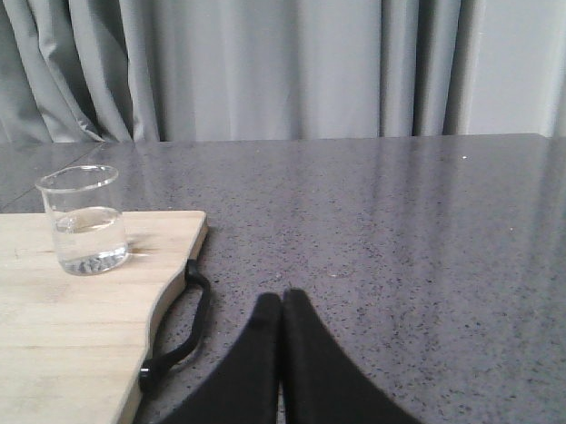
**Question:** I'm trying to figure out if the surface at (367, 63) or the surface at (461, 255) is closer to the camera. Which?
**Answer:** The surface at (461, 255)

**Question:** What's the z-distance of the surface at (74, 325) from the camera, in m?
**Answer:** 0.243 meters

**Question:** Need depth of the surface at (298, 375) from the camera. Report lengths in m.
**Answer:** 0.076 meters

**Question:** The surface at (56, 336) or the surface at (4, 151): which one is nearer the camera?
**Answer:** The surface at (56, 336)

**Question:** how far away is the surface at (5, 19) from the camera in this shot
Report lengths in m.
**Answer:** 0.637 meters

